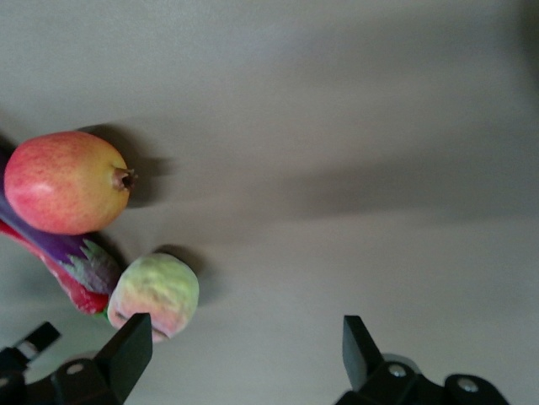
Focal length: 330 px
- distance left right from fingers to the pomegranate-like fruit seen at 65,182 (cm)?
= 12.4 left
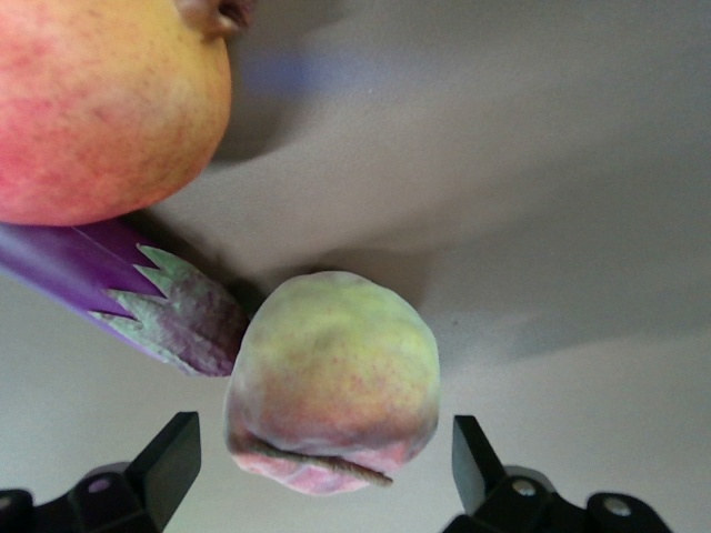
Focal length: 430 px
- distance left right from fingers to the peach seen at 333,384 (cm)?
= 0.4 right
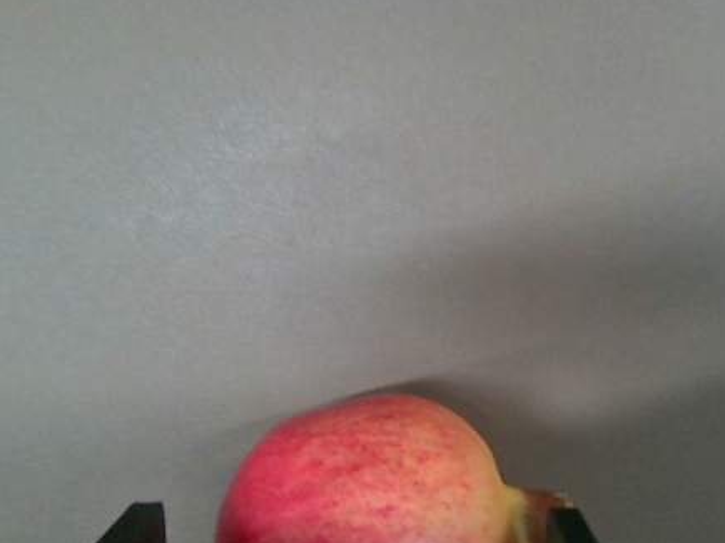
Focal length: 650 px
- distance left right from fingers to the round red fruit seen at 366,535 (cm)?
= 0.3 right
